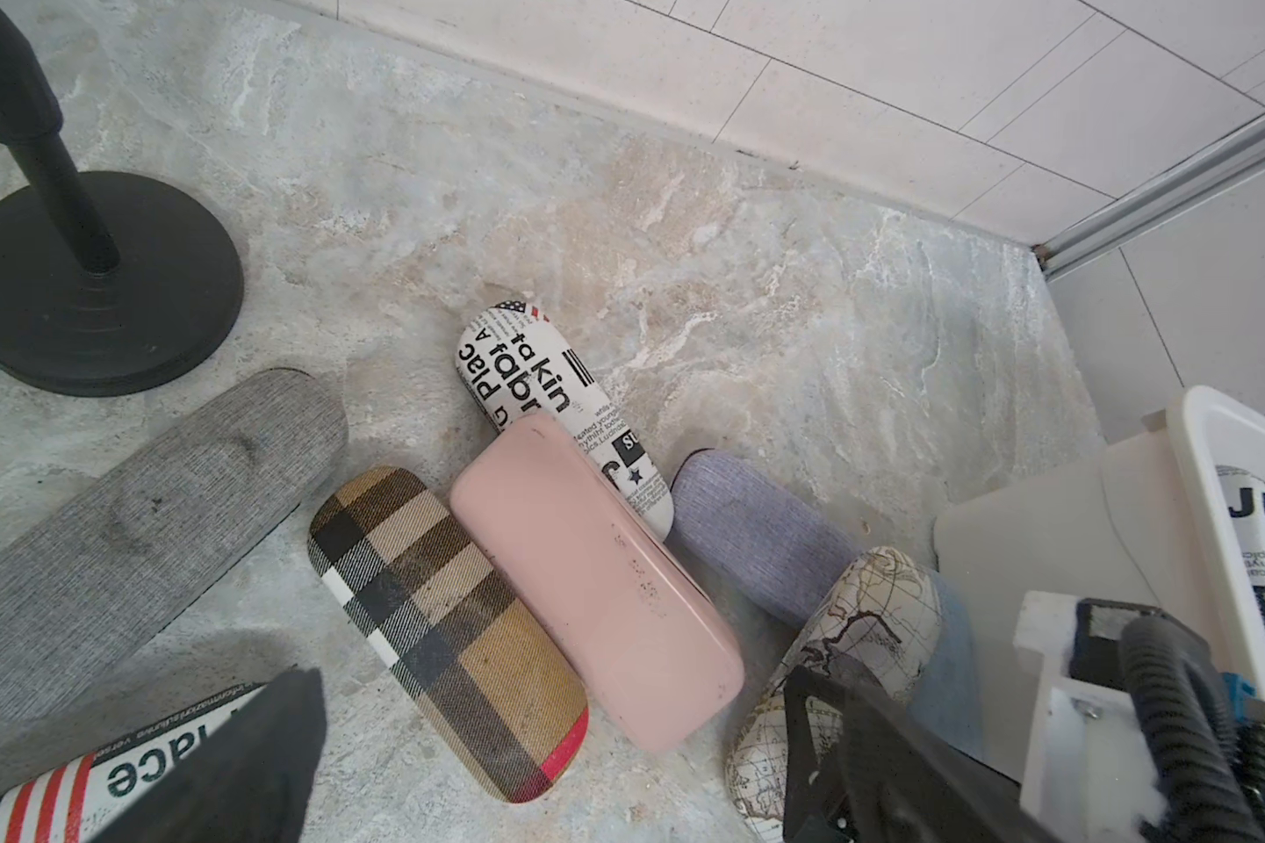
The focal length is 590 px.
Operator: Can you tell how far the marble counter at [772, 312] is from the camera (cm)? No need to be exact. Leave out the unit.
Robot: 46
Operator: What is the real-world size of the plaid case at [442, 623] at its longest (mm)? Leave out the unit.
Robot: 156
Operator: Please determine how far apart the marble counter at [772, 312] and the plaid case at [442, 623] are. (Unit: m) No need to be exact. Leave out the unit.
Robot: 0.32
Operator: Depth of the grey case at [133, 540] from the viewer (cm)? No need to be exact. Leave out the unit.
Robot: 23
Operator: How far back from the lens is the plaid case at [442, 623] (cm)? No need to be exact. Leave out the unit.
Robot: 26
